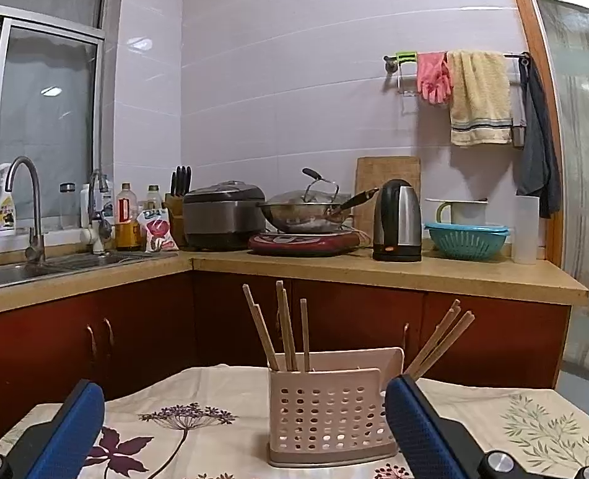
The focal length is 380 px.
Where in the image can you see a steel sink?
(18, 279)

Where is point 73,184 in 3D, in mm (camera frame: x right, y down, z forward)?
(-922, -253, 1404)

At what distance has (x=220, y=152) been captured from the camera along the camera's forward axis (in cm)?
182.1

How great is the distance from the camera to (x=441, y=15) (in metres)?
1.285

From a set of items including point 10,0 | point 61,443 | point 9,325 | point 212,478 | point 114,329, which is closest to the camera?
point 61,443

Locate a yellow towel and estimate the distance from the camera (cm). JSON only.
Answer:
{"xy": [480, 99], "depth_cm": 117.2}

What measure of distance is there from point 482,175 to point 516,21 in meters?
0.684

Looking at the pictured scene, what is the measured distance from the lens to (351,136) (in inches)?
59.99

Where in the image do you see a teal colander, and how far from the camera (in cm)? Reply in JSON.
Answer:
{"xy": [467, 238], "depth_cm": 108.0}

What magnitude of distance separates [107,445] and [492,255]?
3.762 feet

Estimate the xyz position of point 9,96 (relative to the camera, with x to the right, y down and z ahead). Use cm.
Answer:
(-118.6, -66.4, 121.4)

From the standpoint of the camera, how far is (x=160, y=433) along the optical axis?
504 mm

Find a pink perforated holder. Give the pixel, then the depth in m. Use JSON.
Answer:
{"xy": [328, 415], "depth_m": 0.444}

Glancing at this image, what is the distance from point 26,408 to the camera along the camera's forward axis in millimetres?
658

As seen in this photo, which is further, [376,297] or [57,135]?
[57,135]

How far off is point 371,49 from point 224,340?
1.285m

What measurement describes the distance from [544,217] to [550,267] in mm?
225

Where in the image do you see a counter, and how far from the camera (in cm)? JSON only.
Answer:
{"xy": [396, 272], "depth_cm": 89.7}

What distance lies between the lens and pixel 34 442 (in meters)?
0.068

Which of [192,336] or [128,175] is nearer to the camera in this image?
[192,336]

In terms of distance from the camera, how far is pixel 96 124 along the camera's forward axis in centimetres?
158.5

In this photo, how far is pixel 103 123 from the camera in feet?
5.174

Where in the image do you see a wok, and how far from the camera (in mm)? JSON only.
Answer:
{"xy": [309, 214], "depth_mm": 1240}
